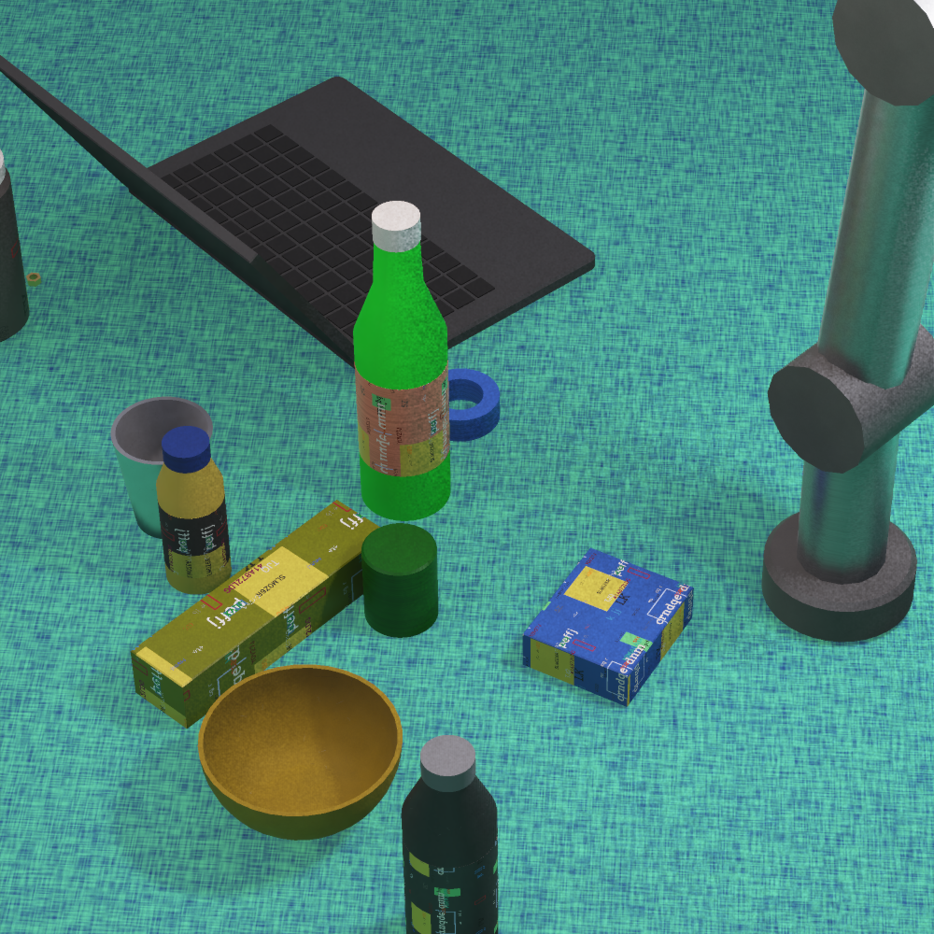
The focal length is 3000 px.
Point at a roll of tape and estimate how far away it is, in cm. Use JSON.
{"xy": [477, 415], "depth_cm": 202.7}
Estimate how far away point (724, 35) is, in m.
2.39
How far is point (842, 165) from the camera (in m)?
2.26
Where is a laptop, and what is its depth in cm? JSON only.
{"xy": [324, 203], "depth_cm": 221.3}
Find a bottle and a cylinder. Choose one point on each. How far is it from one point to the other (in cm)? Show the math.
Bottle: at (450, 844), depth ~ 163.0 cm
Cylinder: at (400, 580), depth ~ 186.3 cm
Offset across the image ~ 13.9 cm
Depth offset = 186.3 - 163.0 = 23.3 cm
Total distance = sqrt(offset across the image**2 + depth offset**2) = sqrt(13.9**2 + 23.3**2) = 27.1 cm
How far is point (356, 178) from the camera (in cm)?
223.6
